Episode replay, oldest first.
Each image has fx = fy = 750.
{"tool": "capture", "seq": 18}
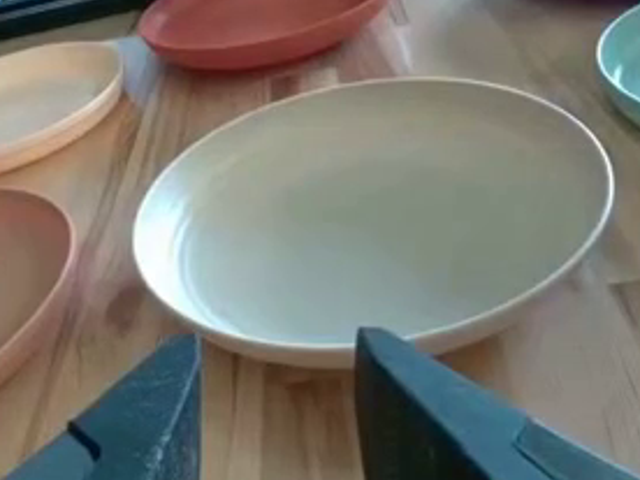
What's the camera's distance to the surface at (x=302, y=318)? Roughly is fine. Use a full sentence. Seen from the camera, the surface at (x=302, y=318) lies at a depth of 0.31 m.
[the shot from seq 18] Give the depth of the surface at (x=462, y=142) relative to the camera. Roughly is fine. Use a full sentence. The range from the camera to the surface at (x=462, y=142) is 0.39 m.
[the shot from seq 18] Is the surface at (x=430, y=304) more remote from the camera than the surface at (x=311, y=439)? yes
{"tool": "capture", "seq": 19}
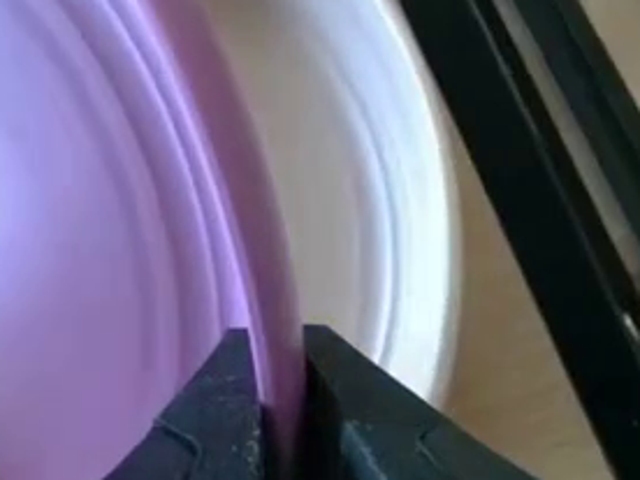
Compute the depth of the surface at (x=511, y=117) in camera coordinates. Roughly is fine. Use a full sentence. The surface at (x=511, y=117) appears at a camera distance of 0.14 m.
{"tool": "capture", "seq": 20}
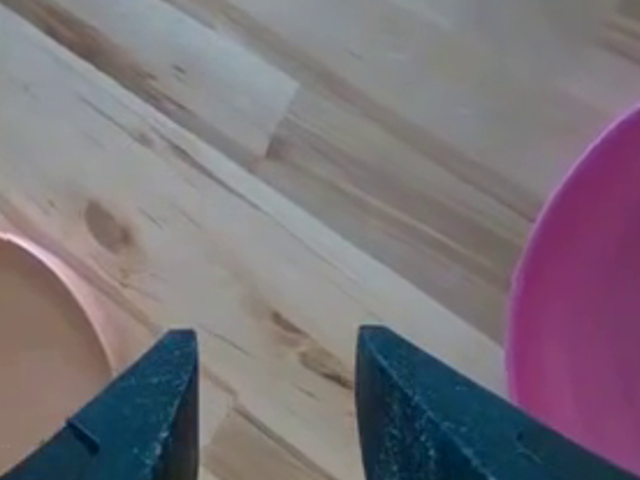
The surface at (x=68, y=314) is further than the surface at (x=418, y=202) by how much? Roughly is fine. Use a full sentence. How much farther the surface at (x=68, y=314) is than the surface at (x=418, y=202) from the camera: 0.08 m.
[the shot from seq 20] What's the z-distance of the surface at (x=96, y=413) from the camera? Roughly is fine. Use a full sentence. The image puts the surface at (x=96, y=413) at a depth of 0.07 m.
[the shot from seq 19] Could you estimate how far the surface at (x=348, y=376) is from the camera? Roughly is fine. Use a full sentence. The range from the camera to the surface at (x=348, y=376) is 0.09 m.
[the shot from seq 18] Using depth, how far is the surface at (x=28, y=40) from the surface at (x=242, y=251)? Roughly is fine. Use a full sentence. Measured in 3D, the distance from the surface at (x=28, y=40) to the surface at (x=242, y=251) is 0.46 m.
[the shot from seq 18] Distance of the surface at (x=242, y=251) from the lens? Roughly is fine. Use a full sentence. In camera coordinates, the surface at (x=242, y=251) has a depth of 0.36 m.
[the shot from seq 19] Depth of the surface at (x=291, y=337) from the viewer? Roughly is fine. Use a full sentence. The estimated depth of the surface at (x=291, y=337) from the camera is 0.08 m.
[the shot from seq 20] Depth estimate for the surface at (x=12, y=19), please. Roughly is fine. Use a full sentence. The surface at (x=12, y=19) lies at roughly 0.37 m from the camera.
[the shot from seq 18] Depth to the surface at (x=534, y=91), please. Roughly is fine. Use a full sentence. The distance from the camera to the surface at (x=534, y=91) is 0.44 m.
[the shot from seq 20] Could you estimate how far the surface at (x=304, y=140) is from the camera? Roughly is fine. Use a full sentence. The distance from the camera to the surface at (x=304, y=140) is 0.31 m.
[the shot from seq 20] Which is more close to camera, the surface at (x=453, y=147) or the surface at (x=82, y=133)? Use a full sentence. Checking the surface at (x=453, y=147) against the surface at (x=82, y=133), the one with less depth is the surface at (x=453, y=147).
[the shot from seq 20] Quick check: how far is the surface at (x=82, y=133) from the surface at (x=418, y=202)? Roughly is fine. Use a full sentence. A straight line from the surface at (x=82, y=133) to the surface at (x=418, y=202) would be 0.17 m long.
